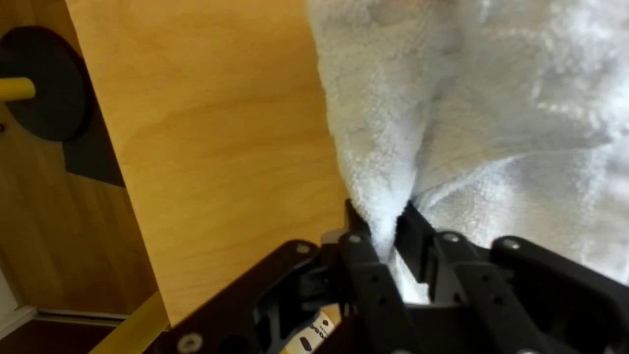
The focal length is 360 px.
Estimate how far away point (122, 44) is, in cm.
20.1
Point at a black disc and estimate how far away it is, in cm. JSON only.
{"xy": [51, 114], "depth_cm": 134.8}
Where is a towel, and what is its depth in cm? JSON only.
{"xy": [477, 85], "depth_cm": 14.8}
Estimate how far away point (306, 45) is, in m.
0.176
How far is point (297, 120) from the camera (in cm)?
18.9
